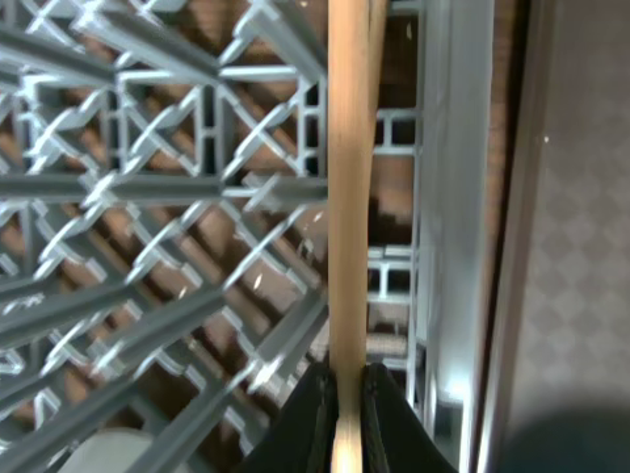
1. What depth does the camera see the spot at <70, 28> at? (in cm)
21.1
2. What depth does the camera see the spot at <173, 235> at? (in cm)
21.5
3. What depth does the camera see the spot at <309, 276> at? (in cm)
20.3
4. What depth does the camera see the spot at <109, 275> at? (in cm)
21.8
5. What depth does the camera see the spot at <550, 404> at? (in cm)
19.4
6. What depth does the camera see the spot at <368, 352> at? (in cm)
20.2
